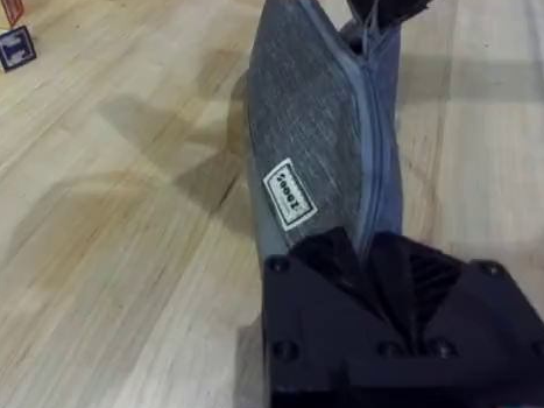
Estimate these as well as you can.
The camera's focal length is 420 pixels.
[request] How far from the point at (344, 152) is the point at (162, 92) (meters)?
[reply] 0.184 m
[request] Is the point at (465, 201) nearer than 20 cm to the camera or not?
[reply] Nope
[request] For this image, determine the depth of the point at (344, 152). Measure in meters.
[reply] 0.212 m
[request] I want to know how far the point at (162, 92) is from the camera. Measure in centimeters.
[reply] 33.4 cm
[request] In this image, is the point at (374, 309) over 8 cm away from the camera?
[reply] Yep
